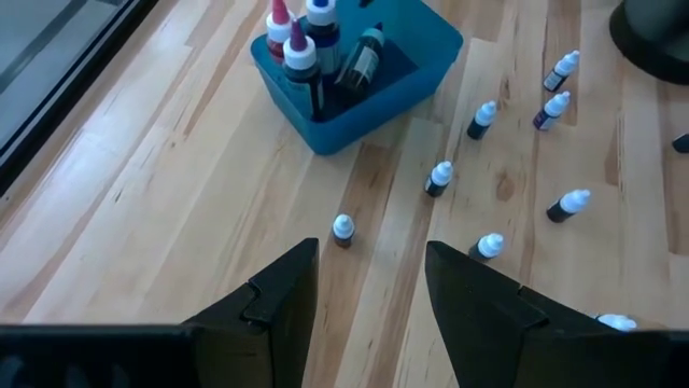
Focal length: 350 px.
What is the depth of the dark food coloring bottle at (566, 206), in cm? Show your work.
Physical size ≈ 4.4 cm
Opposite edges: (548, 217), (590, 192)
Apparent size = √((590 − 548)² + (217 − 192)²) = 49 px
Depth = focal length × physical size / apparent size = 350 × 4.4 / 49 = 31.4 cm
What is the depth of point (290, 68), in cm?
30.8
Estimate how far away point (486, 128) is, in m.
0.358
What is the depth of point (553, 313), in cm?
6.4
